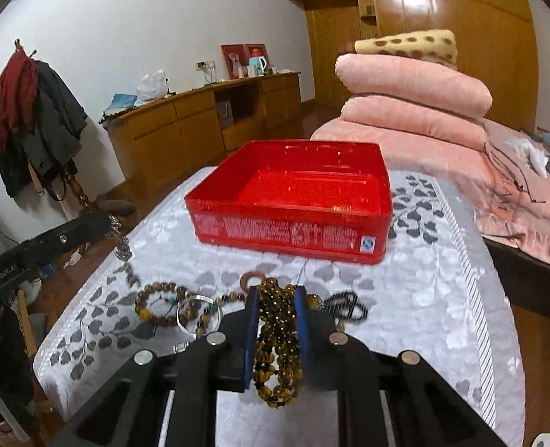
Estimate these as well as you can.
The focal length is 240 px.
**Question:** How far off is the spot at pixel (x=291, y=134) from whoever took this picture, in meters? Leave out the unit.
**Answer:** 2.28

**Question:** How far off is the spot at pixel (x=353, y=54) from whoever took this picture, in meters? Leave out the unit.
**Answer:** 0.76

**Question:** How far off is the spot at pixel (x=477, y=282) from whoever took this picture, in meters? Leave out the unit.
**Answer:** 0.19

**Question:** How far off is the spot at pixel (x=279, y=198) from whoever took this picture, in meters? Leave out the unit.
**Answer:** 0.39

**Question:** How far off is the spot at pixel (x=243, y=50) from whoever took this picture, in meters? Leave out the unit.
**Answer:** 2.23

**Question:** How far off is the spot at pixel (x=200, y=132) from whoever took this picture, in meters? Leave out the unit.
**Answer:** 1.70

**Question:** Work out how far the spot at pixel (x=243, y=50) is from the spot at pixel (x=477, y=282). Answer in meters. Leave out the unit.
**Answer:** 2.99

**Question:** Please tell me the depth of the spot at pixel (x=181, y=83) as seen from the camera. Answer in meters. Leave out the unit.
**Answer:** 1.84

